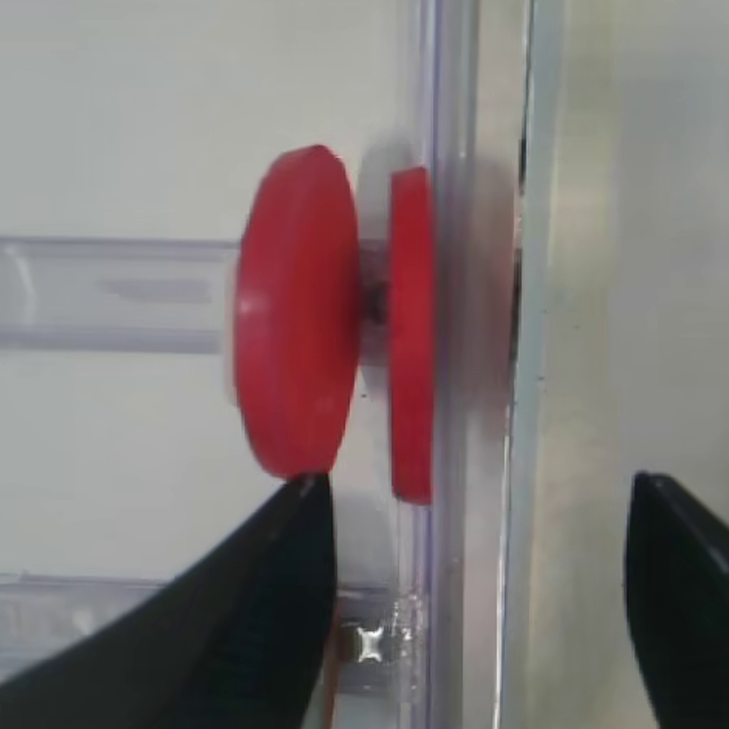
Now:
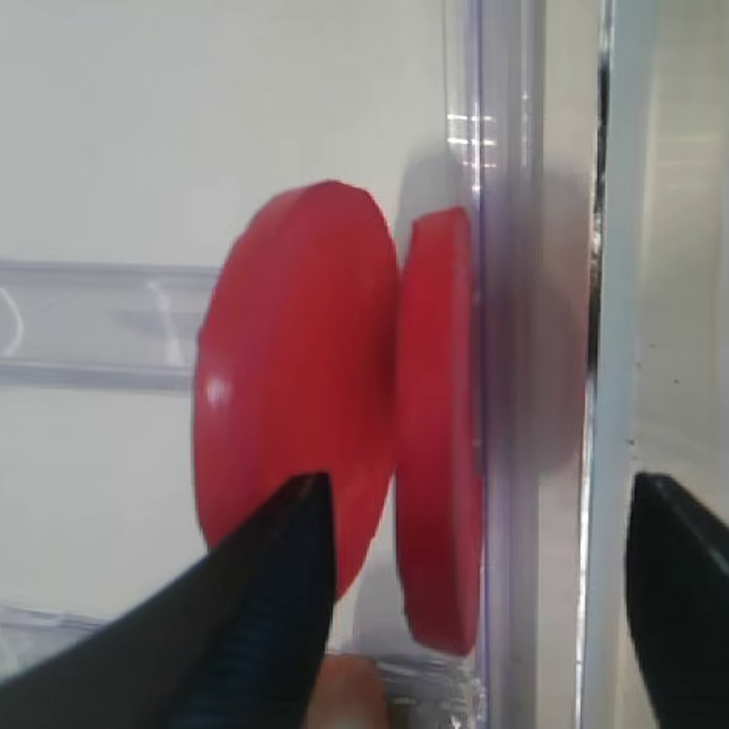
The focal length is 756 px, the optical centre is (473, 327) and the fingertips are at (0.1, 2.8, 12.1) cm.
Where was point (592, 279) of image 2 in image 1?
[516, 242]
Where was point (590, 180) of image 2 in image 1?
[512, 166]
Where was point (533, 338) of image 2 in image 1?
[466, 293]
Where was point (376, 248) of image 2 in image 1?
[347, 213]
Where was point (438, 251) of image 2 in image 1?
[414, 202]
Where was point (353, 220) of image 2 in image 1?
[334, 185]
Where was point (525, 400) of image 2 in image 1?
[458, 346]
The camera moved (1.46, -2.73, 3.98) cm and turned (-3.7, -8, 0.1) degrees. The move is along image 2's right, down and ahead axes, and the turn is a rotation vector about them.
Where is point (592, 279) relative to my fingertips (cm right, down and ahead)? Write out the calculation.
In image 1: (516, 242)
Lens distortion: small
Without the rotation = (516, 242) rotated by (3.7, 8, -0.1) degrees = (624, 190)
Parallax in y = 190 - 279 = -89 px
Pixels from centre = 190 - 327 = -137 px
Depth = (focal length · move down - pixels from centre · move ahead) / parallax = (756 · (-2.73) - (-137) · 3.98) / (-89) = (-2063.88 - (-545.26)) / (-89) = -1518.62 / (-89) = 17.1 cm
Right of the camera = (x - centre x) · depth / focal length = (592 - 473) · 17.1 / 756 = 2.7 cm
Down from the camera = (y - centre y) · depth / focal length = (279 - 327) · 17.1 / 756 = -1.1 cm
From the fingertips = (right, down, depth) - fingertips = (2.7, -1.1, 17.1) - (0.1, 2.8, 12.1) = (2.6, -3.9, 5.0) cm
Is that point where the fingertips would close? no
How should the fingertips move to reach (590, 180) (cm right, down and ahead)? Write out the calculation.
In image 1: (512, 166)
Lens distortion: small
Without the rotation = (512, 166) rotated by (3.7, 8, -0.1) degrees = (621, 111)
Parallax in y = 111 - 180 = -69 px
Pixels from centre = 111 - 327 = -216 px
Depth = (focal length · move down - pixels from centre · move ahead) / parallax = (756 · (-2.73) - (-216) · 3.98) / (-69) = (-2063.88 - (-859.68)) / (-69) = -1204.2 / (-69) = 17.5 cm
Right of the camera = (x - centre x) · depth / focal length = (590 - 473) · 17.5 / 756 = 2.7 cm
Down from the camera = (y - centre y) · depth / focal length = (180 - 327) · 17.5 / 756 = -3.4 cm
From the fingertips = (right, down, depth) - fingertips = (2.7, -3.4, 17.5) - (0.1, 2.8, 12.1) = (2.6, -6.2, 5.4) cm
Is that point where the fingertips would close? no
